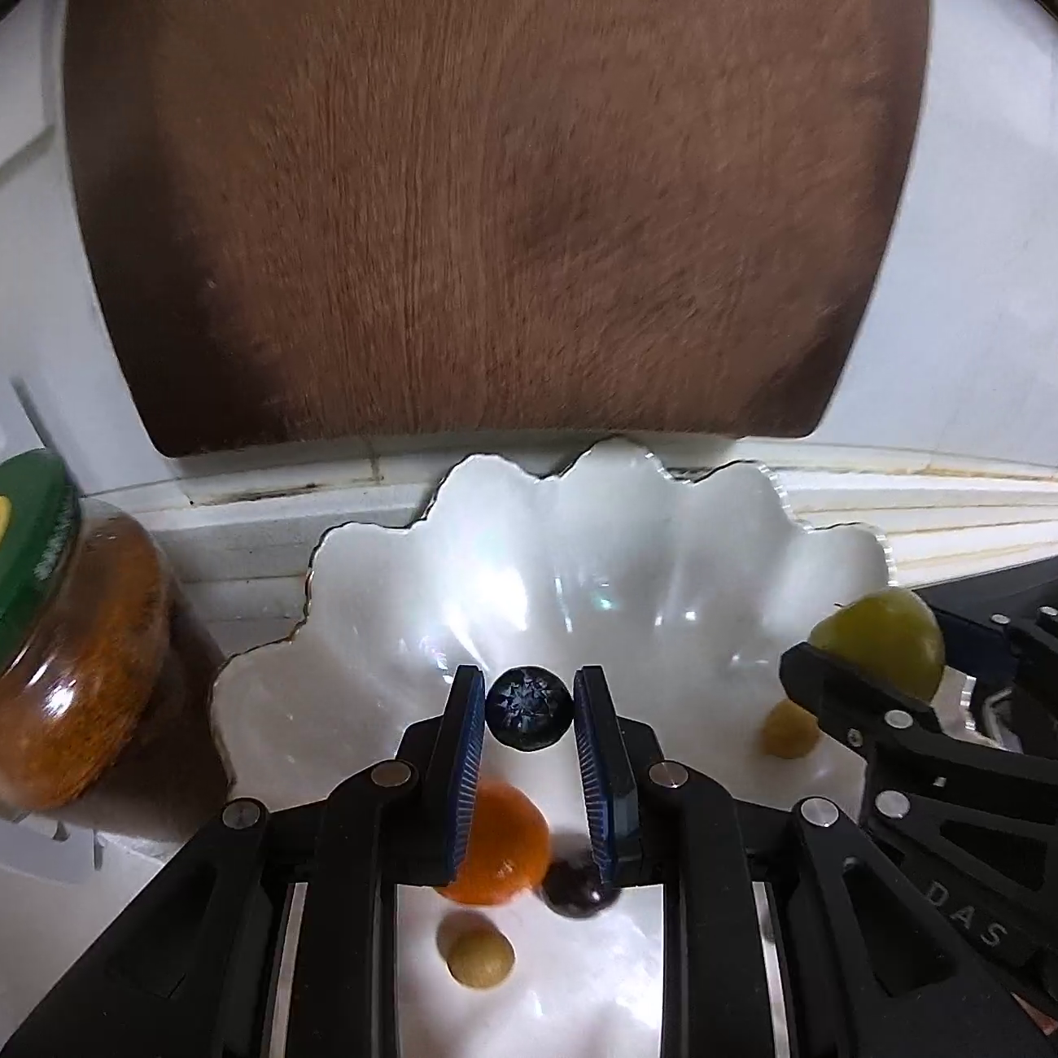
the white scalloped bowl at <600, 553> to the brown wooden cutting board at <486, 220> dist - 14 cm
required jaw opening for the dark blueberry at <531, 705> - 2 cm
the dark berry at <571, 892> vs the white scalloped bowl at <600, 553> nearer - the dark berry
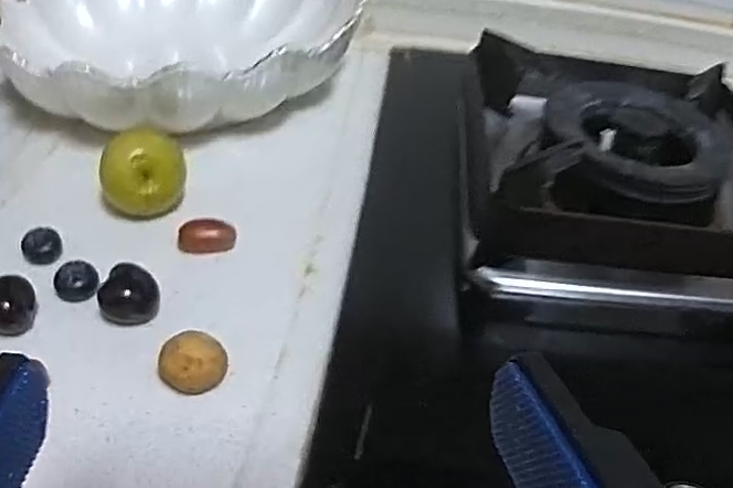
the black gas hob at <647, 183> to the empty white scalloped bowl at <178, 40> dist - 40 cm
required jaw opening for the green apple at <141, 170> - 5 cm
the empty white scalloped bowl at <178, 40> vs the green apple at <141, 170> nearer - the green apple
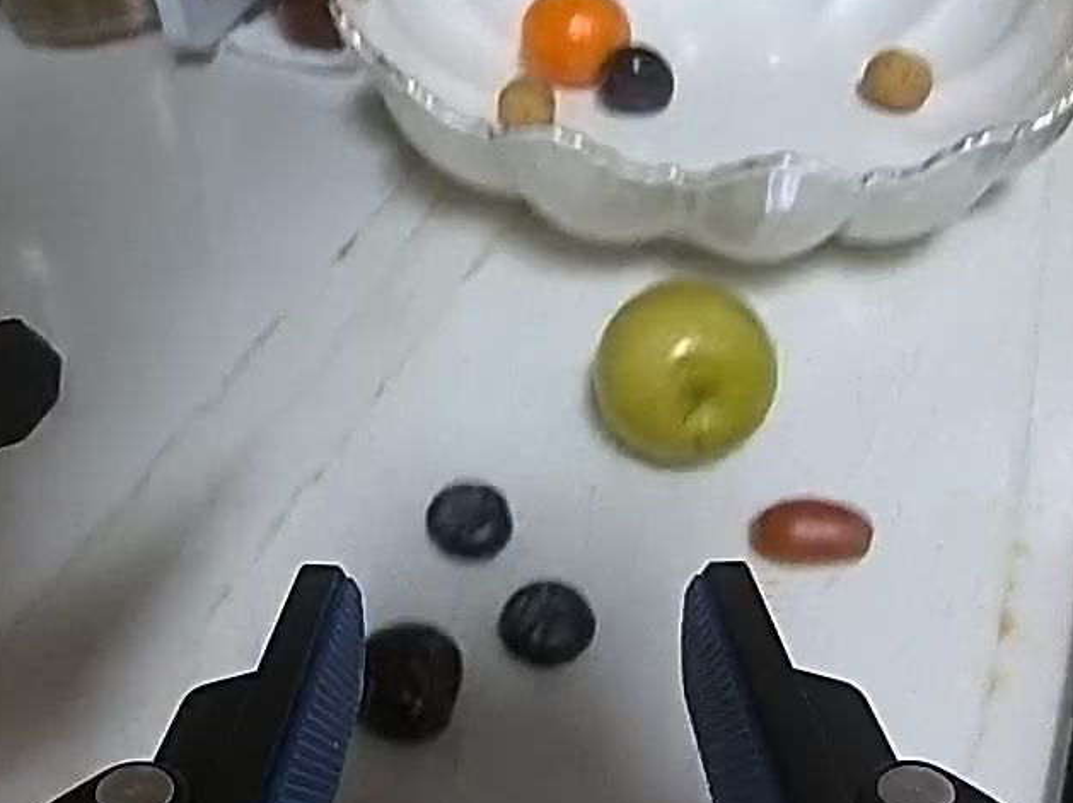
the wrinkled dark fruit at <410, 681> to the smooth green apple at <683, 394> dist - 10 cm
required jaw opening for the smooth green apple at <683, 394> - 5 cm
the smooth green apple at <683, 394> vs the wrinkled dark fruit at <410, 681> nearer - the wrinkled dark fruit
